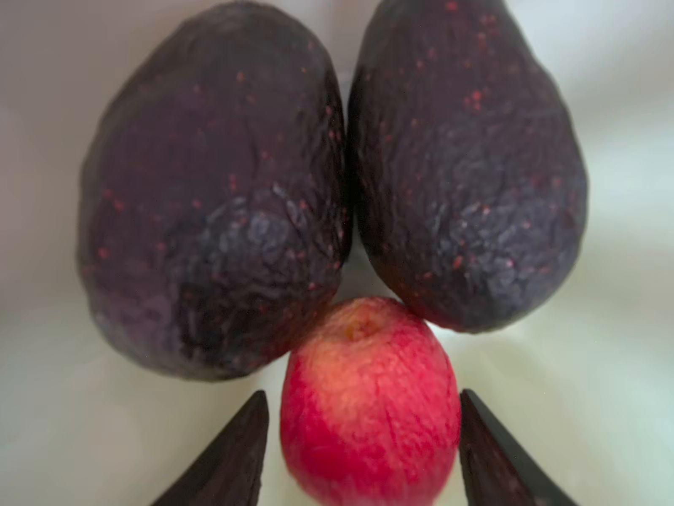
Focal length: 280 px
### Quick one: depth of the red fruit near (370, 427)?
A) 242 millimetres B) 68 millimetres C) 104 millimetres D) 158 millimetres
B

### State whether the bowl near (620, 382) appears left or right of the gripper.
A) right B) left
A

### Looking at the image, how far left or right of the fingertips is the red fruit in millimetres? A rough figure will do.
Right by 4 millimetres.

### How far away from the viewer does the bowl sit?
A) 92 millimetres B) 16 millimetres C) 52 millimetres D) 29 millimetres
A

